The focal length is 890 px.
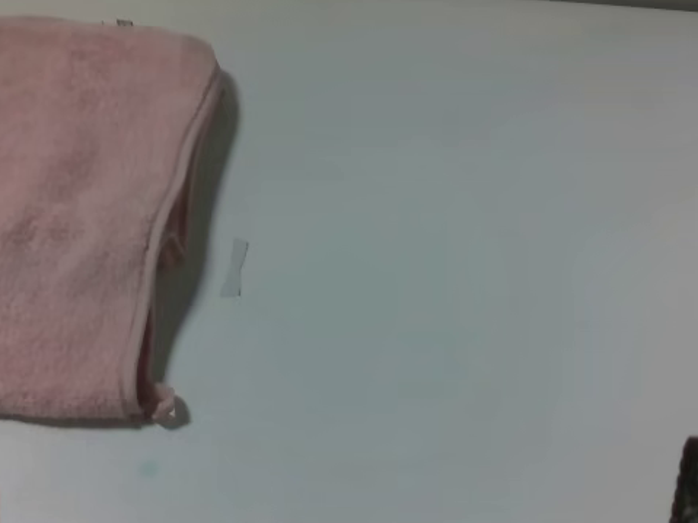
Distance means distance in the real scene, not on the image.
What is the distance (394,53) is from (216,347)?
10.60 inches

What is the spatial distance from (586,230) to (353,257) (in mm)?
135

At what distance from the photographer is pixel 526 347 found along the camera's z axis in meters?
0.460

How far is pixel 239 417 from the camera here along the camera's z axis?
424 millimetres

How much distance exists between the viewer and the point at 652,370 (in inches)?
17.92

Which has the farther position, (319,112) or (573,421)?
(319,112)

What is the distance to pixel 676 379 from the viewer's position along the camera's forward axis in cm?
45.2

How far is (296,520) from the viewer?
391mm

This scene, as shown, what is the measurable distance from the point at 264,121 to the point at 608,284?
9.10 inches

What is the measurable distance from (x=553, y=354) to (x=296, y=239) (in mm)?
152

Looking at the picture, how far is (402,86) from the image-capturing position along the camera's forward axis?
59.3 cm

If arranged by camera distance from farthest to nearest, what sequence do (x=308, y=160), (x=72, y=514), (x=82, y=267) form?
1. (x=308, y=160)
2. (x=82, y=267)
3. (x=72, y=514)

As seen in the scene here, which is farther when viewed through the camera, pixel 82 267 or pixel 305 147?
pixel 305 147

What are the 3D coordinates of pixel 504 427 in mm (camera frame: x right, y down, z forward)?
(75, 80, 428)

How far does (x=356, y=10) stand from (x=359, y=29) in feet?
0.077

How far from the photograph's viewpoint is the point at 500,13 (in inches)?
25.64

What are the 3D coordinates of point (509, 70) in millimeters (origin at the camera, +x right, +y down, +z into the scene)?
(107, -128, 609)

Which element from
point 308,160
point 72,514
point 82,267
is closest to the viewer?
point 72,514

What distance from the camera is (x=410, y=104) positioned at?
0.582 metres

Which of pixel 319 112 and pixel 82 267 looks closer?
pixel 82 267

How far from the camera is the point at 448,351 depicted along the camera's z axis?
45.6 cm

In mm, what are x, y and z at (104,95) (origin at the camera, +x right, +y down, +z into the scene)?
(-149, -101, 541)

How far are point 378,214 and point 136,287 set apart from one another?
0.489 ft
